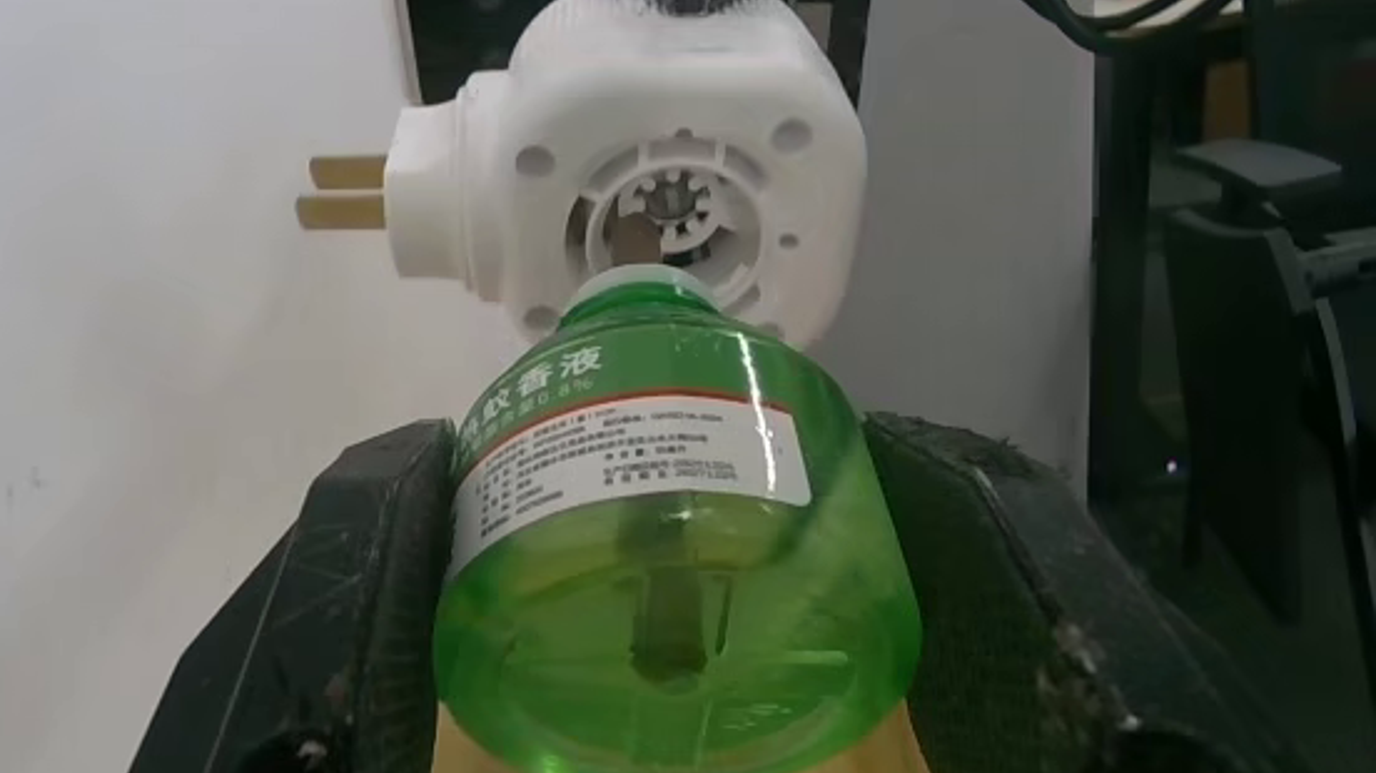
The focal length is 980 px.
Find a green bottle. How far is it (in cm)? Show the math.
Pixel: (669, 669)
Edge pixels: (454, 531), (893, 531)
Size in the image = 893 - 454 = 439 px
Physical size ≈ 3.6 cm
Depth = focal length × physical size / size in the image = 980 × 3.6 / 439 = 8.0 cm
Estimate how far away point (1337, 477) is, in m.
0.874
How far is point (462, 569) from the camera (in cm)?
7.9
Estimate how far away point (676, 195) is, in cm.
13.9
